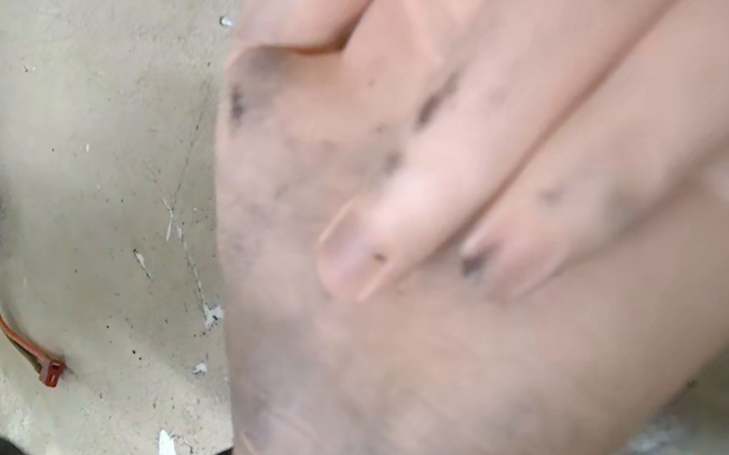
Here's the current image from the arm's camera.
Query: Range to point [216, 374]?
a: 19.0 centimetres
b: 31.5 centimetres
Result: a
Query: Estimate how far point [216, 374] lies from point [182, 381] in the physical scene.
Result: 2.2 centimetres.
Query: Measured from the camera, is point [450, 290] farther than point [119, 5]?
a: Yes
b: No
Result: b
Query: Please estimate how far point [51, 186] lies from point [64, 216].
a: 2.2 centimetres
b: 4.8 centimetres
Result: a
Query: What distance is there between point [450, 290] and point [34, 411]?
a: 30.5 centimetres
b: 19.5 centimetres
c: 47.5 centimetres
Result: a
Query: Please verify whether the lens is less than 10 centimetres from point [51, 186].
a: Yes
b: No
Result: b
